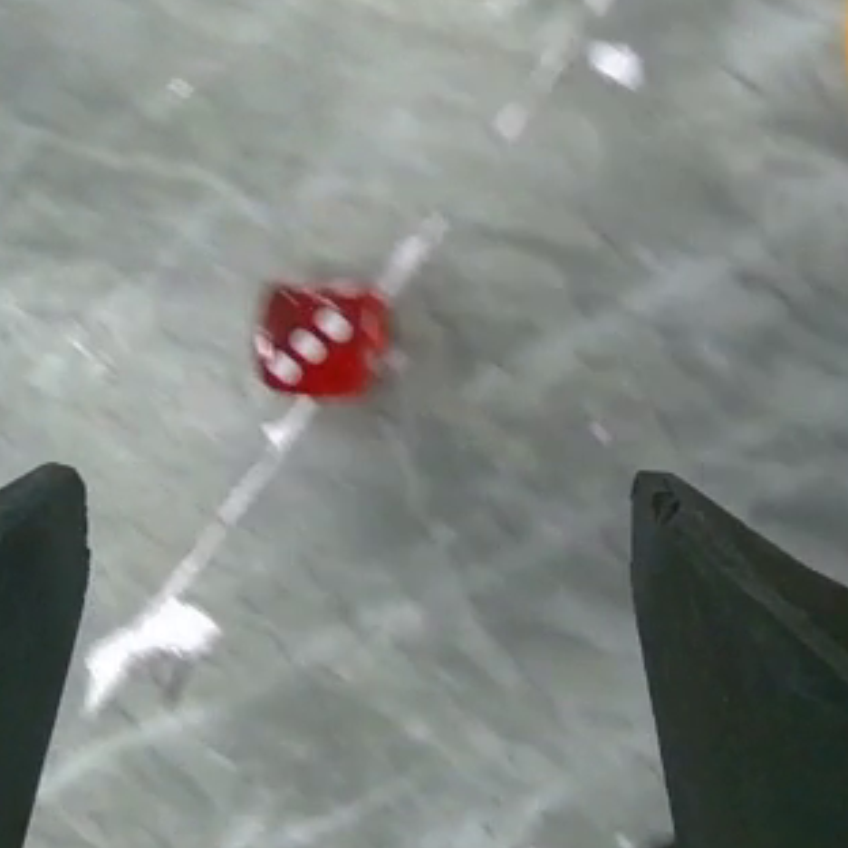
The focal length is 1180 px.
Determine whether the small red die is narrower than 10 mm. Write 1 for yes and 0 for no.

0

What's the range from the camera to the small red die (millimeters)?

187 mm

